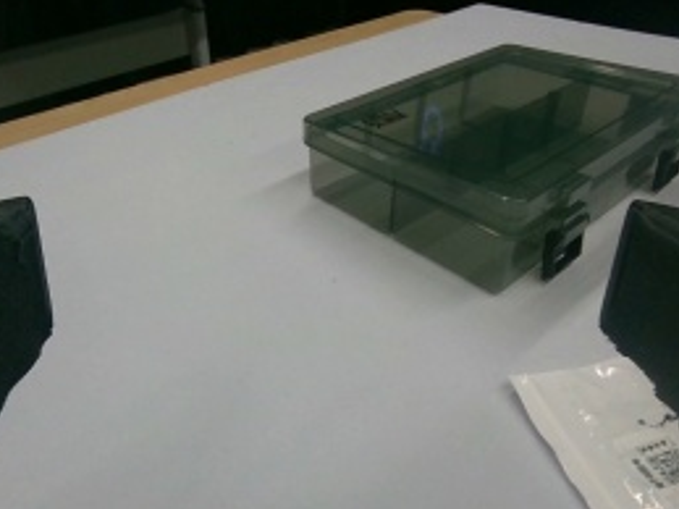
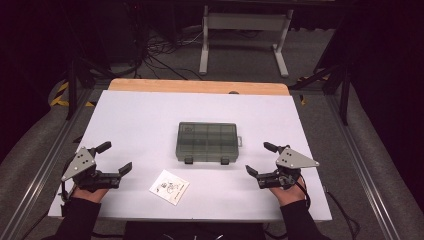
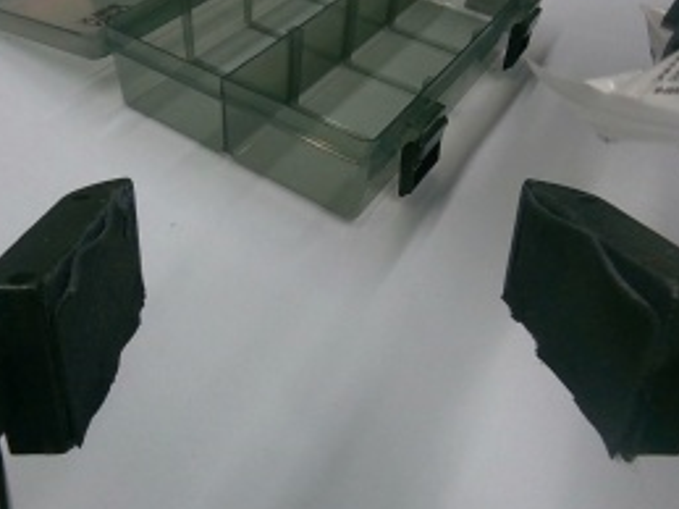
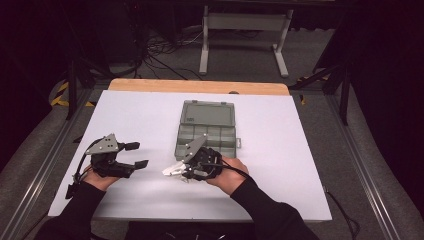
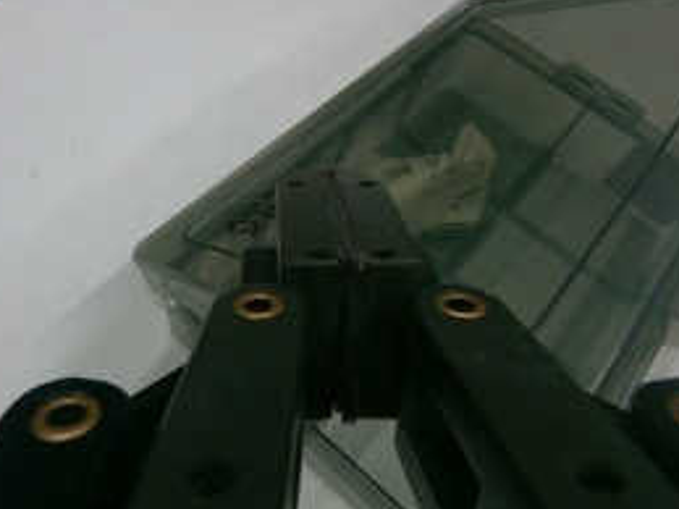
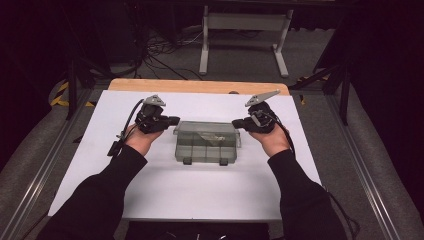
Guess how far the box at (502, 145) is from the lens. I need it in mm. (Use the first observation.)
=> 340 mm
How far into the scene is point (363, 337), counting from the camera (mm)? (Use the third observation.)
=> 193 mm
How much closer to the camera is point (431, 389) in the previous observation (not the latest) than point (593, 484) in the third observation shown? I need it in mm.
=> 95 mm
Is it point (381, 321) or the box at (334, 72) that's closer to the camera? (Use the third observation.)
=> point (381, 321)
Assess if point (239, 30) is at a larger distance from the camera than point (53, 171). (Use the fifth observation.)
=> yes
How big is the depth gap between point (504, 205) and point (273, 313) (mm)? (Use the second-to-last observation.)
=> 188 mm
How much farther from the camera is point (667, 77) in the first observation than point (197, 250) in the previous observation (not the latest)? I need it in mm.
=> 172 mm
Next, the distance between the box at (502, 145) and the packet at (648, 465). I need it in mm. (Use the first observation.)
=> 197 mm
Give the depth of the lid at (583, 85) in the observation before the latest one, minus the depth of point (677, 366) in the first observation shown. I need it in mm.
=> 188 mm
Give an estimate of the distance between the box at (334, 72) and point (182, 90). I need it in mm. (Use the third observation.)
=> 94 mm
